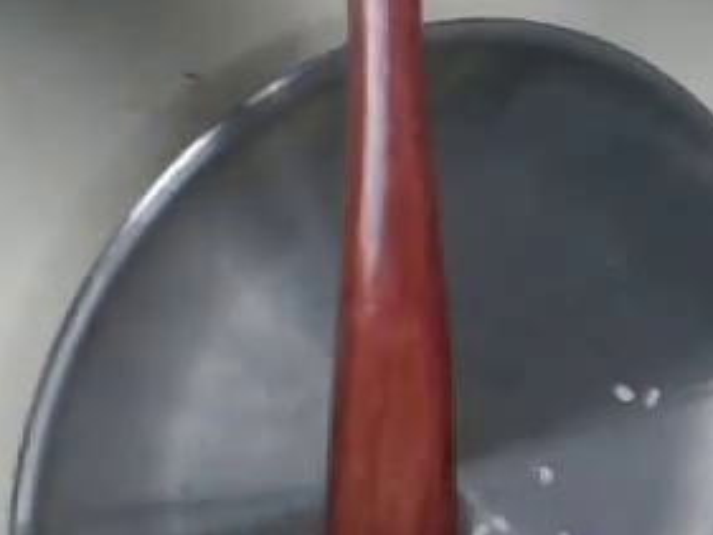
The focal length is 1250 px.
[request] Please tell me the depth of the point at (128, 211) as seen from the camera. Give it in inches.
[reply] 9.6 inches.
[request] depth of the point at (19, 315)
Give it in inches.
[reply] 9.3 inches.
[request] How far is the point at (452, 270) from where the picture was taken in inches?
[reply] 10.9 inches.
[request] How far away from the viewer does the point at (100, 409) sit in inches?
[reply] 9.3 inches.
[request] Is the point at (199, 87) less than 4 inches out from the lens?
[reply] Nope.
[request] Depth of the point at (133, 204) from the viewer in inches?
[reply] 9.6 inches.
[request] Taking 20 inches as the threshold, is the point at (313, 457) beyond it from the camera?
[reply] Nope.
